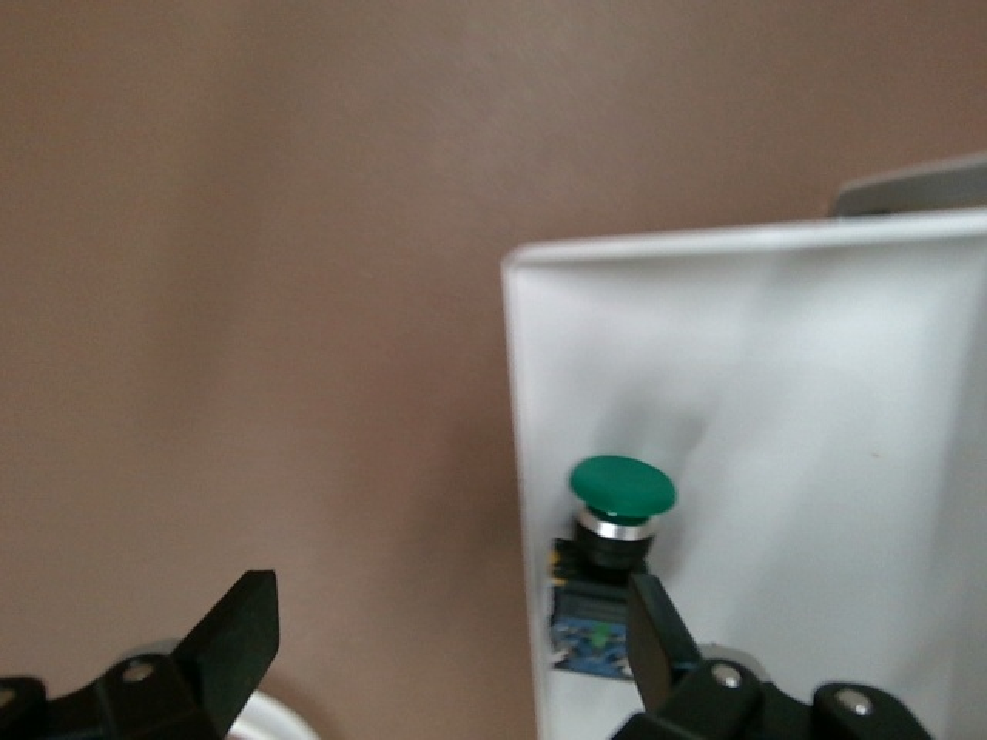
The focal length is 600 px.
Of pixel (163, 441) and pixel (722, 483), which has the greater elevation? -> It's pixel (722, 483).
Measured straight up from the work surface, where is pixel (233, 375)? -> It's 0.0 cm up.
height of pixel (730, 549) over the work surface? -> It's 8.4 cm up.
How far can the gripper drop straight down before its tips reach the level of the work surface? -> The tips are 15.3 cm up.
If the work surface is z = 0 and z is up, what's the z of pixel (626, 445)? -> Its height is 8.2 cm.
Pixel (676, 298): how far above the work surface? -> Its height is 8.5 cm.
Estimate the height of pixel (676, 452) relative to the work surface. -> It's 8.3 cm up.
